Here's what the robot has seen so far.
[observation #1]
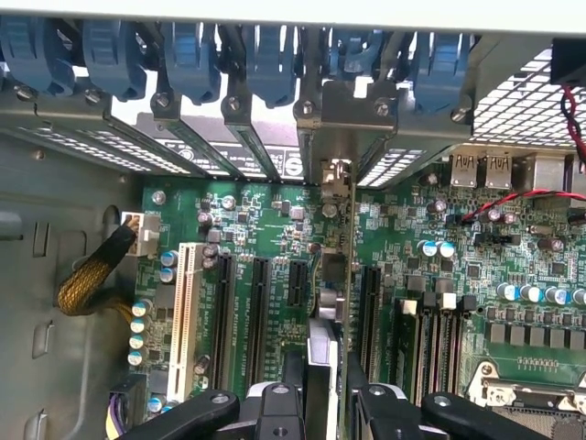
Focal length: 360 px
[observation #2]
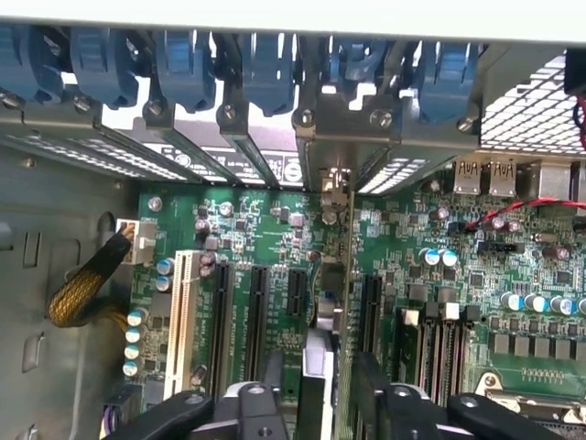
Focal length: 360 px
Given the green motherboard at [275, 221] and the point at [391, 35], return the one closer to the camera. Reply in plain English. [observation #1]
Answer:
Between the green motherboard at [275, 221] and the point at [391, 35], the one more in the foreground is the point at [391, 35].
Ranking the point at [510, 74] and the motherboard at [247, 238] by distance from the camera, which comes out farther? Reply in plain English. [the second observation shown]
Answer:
Of the point at [510, 74] and the motherboard at [247, 238], the one with the larger depth is the motherboard at [247, 238].
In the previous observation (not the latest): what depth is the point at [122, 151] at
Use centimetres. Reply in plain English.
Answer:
The camera is separated from the point at [122, 151] by 15.3 cm.
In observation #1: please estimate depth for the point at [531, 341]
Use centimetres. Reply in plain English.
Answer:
The depth at the point at [531, 341] is 19.3 cm.
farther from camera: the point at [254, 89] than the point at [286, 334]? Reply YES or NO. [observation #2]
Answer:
NO.
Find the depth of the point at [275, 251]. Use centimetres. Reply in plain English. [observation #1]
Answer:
The point at [275, 251] lies at roughly 20.9 cm from the camera.
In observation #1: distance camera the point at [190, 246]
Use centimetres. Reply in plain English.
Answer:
The picture puts the point at [190, 246] at a depth of 19.8 cm.
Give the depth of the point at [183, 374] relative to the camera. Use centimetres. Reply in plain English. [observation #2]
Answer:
Measured from the camera, the point at [183, 374] is 19.2 cm away.
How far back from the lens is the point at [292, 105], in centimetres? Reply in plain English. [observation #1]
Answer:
The point at [292, 105] appears at a camera distance of 10.5 cm.
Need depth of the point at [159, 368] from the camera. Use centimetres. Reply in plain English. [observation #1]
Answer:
The camera sees the point at [159, 368] at a depth of 20.8 cm.
